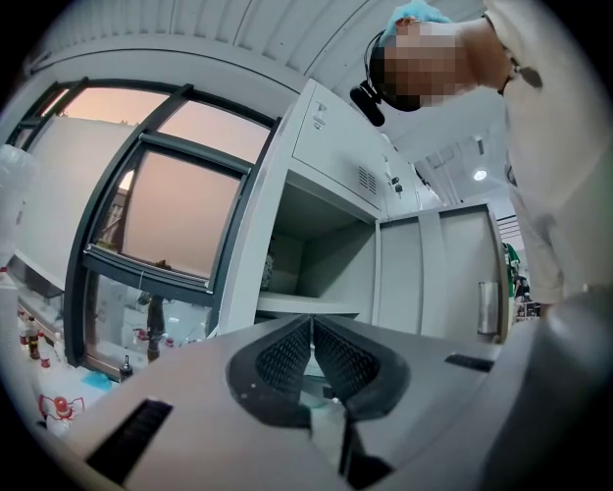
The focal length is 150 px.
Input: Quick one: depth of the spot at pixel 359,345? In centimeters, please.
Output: 6.5 centimeters
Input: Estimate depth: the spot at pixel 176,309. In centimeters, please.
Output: 62.6 centimeters
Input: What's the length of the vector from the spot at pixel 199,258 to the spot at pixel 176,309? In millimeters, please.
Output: 330 millimeters
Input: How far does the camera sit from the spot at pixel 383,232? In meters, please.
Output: 0.334 meters
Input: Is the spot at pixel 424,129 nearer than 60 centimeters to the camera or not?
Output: no
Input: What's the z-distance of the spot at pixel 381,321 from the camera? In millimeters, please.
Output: 277 millimeters
